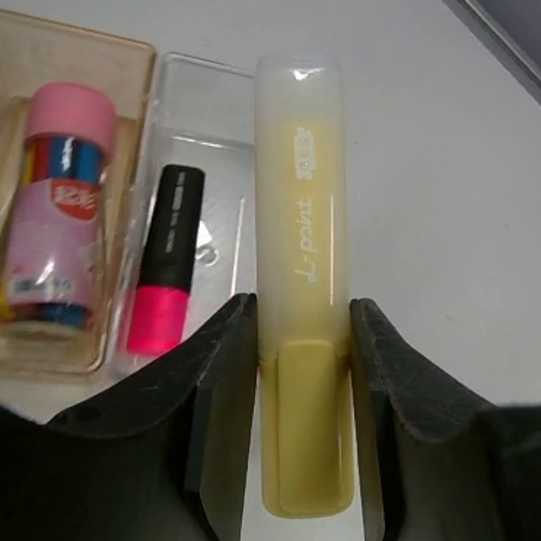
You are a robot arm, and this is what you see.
### In a mirror-image copy of this picture, where would the pink-black marker seen at 165,280 be relative to the yellow marker seen at 308,448: left or right?
right

### Would the pink-black marker seen at 165,280 lead if the pink-black marker seen at 165,280 and the yellow marker seen at 308,448 got reeled in toward the camera together?
no

### If a card slides sideways across the lens and the yellow marker seen at 308,448 is still visible after the pink-black marker seen at 165,280 is hidden, which side did the card come from, left or right?
left

